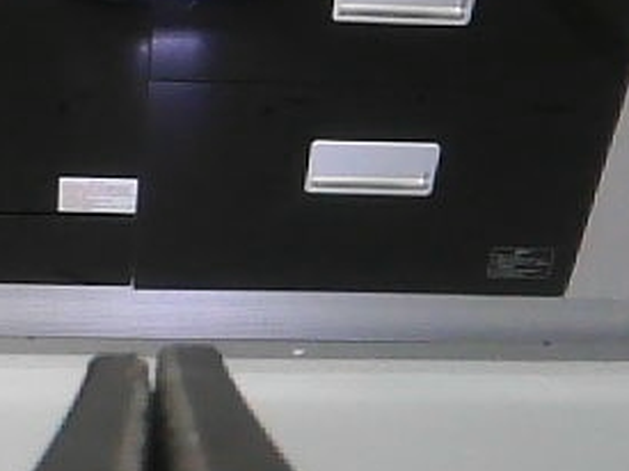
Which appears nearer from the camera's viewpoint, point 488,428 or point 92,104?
point 92,104

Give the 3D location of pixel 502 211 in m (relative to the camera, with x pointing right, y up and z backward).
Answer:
(0.236, 0.032, -1.512)

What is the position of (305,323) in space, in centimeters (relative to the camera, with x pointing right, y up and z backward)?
(-1.4, -11.9, -156.8)

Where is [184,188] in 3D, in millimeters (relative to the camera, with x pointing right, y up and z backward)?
(-160, 57, -1401)

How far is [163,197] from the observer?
1.41 meters

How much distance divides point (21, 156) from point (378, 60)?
0.44 meters

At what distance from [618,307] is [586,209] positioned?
0.596 ft

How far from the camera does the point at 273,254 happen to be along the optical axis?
1.49m

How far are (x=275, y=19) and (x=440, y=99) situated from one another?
233 millimetres

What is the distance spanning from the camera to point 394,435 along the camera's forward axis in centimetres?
147.8

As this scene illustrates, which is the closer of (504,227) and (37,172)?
(37,172)

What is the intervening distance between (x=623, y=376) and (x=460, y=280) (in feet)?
0.88

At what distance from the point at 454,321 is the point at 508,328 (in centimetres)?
8.0

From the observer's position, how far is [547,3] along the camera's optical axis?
1.35m

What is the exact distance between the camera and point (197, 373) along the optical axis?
111 mm

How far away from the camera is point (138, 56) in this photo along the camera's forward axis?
128.4cm

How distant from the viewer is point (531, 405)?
1569 mm

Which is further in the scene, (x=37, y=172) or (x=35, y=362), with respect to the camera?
(x=35, y=362)

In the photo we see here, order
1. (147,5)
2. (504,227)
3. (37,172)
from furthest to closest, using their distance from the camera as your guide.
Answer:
(504,227) → (37,172) → (147,5)

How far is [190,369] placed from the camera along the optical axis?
4.47 inches

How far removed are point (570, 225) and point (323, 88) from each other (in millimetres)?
399

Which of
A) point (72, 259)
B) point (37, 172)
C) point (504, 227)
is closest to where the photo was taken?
point (37, 172)

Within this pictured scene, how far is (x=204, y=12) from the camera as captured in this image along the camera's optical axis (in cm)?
127.0
